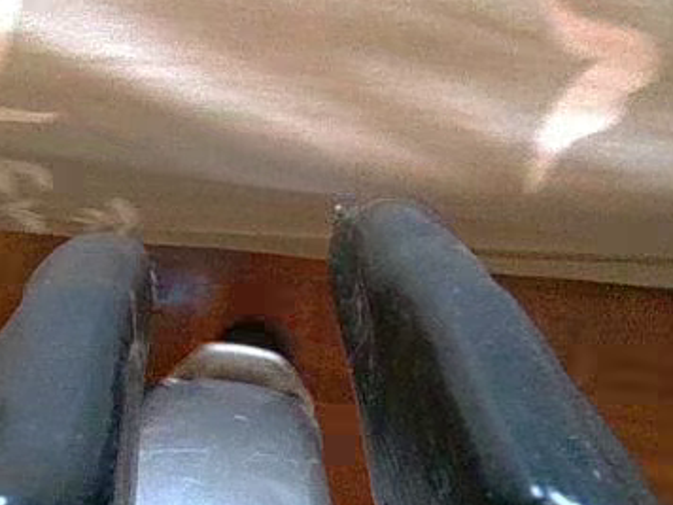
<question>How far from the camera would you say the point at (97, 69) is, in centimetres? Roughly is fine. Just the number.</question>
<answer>25</answer>
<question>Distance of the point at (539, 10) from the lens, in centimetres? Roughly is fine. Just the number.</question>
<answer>24</answer>
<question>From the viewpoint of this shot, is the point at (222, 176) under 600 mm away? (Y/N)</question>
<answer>Y</answer>
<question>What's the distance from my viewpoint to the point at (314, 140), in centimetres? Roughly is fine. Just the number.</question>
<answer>26</answer>
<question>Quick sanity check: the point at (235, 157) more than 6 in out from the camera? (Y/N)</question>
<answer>Y</answer>
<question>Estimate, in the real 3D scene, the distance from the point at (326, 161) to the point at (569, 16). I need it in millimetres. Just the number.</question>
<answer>86</answer>
